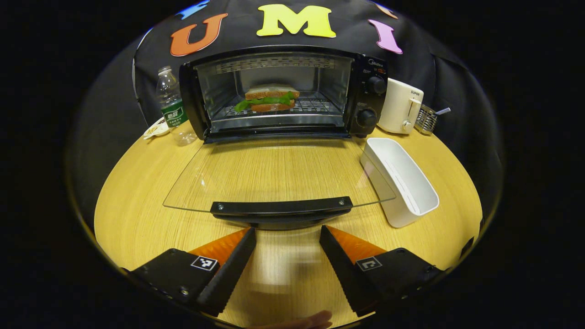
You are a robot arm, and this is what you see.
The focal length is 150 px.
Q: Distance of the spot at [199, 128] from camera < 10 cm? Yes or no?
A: No
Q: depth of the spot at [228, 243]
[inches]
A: Roughly 4.0 in
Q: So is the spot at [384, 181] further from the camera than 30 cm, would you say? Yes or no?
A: No
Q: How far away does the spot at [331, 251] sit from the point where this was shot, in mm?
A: Roughly 105 mm
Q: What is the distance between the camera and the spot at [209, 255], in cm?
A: Roughly 7.7 cm
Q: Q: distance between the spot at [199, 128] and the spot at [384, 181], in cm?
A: Roughly 29.7 cm
